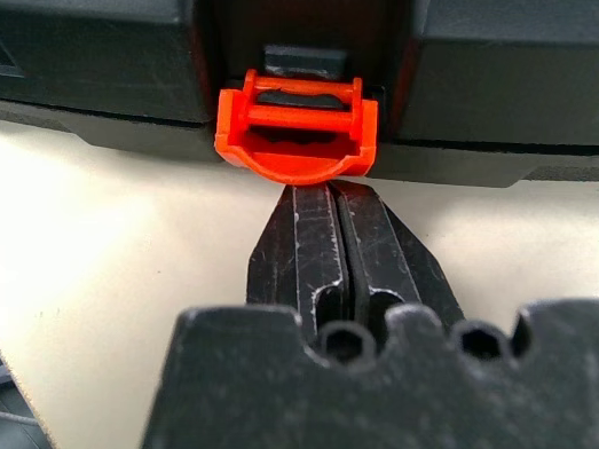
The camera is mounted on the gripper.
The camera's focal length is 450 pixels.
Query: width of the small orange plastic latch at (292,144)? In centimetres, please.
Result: Around 3 centimetres.
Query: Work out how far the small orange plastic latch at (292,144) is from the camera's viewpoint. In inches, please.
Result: Around 3 inches.
